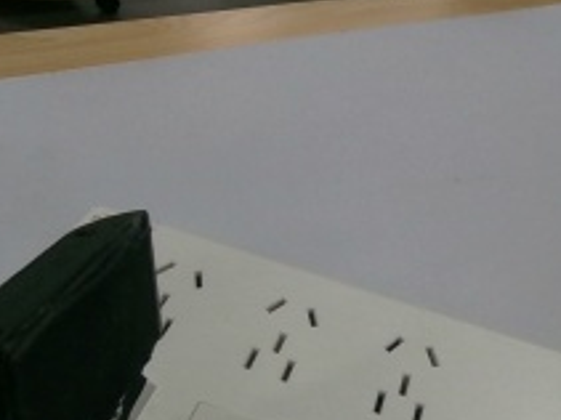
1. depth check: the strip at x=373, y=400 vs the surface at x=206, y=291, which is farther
the surface at x=206, y=291
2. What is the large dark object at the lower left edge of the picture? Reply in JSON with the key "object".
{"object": "gripper finger"}
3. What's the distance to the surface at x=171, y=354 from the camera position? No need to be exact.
192 millimeters
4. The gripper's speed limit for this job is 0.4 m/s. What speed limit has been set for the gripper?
0.4 m/s
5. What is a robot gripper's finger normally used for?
Grasping and holding objects
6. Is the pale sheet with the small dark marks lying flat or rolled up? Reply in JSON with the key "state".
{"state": "lying flat"}
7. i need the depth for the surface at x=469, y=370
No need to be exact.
192 millimeters
